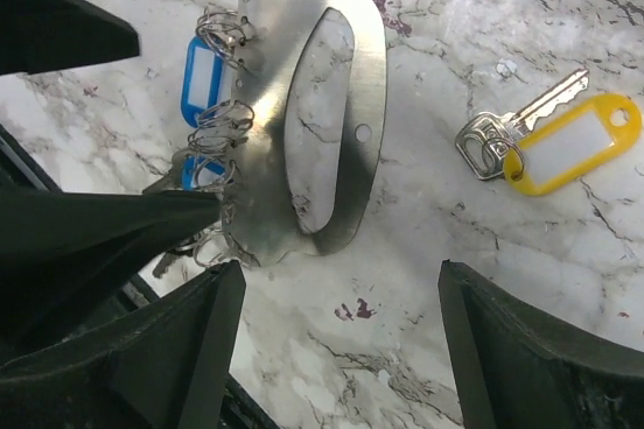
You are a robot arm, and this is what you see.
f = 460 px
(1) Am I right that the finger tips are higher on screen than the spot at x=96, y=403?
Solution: Yes.
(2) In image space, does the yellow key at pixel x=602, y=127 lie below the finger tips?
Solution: No.
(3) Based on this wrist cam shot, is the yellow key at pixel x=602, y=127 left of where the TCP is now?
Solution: no
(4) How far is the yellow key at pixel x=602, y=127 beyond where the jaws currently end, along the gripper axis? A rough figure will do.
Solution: 5cm ahead.
